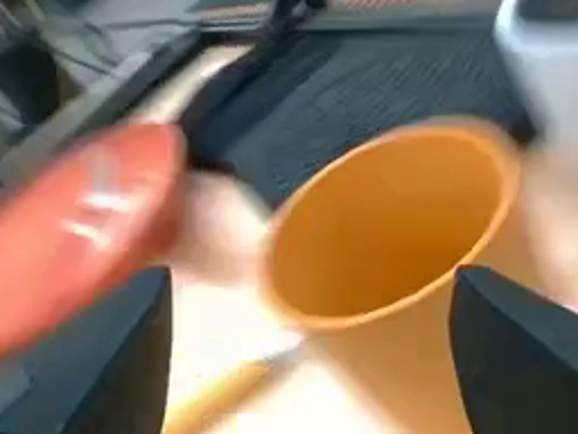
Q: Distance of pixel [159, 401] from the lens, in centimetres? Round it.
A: Maybe 10 cm.
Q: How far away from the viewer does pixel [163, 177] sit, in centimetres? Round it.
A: Maybe 55 cm.
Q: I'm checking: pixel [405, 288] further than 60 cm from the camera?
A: No
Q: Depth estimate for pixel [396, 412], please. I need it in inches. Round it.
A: That's 8 in.
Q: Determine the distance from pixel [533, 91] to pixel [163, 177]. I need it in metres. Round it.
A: The distance is about 0.31 m.
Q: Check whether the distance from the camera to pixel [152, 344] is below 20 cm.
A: Yes
